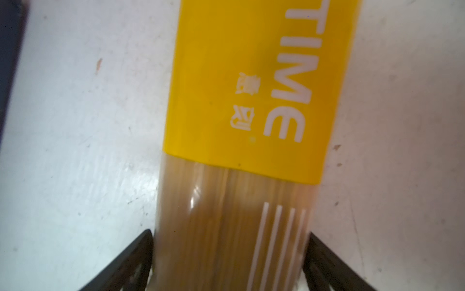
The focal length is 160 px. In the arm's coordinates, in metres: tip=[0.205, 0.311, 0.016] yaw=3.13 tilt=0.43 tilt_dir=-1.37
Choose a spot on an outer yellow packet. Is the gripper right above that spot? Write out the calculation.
Outer yellow packet: pixel (230, 116)
Where the gripper would land: (222, 232)
Gap right in the picture ≈ 0.006 m
Gap up in the picture ≈ 0.062 m
Picture right, in the arm's axes = (cos(yaw), sin(yaw)) = (cos(3.13), sin(3.13)) = (-1.000, 0.012)
Picture up, in the arm's axes = (-sin(yaw), cos(yaw)) = (-0.012, -1.000)
Move = gap right * picture right + gap up * picture up = 0.006 * (-1.000, 0.012) + 0.062 * (-0.012, -1.000) = (-0.007, -0.062) m
New position = tip + move = (0.205, 0.311) + (-0.007, -0.062) = (0.198, 0.249) m
Length of the move = sqrt((-0.007)^2 + (-0.062)^2) = 0.062 m
Lined up (within 0.02 m)? 0.062 >= 0.02, so no
